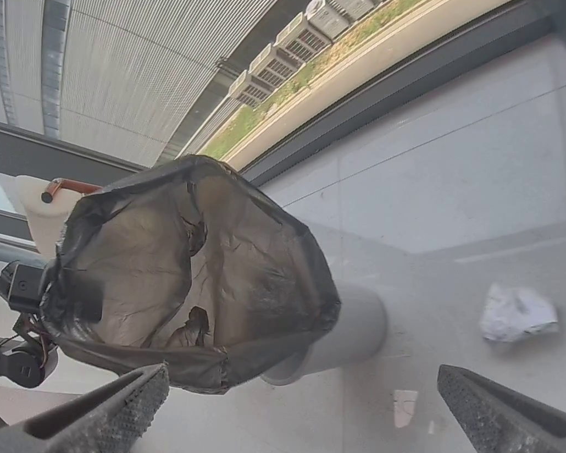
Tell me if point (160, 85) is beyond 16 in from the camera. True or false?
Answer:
True
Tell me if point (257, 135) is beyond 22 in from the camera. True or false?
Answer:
True
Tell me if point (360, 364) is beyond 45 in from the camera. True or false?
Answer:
False
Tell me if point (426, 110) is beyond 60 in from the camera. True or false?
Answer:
False
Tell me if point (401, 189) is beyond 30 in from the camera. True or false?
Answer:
False
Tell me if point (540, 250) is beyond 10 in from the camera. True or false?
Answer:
True
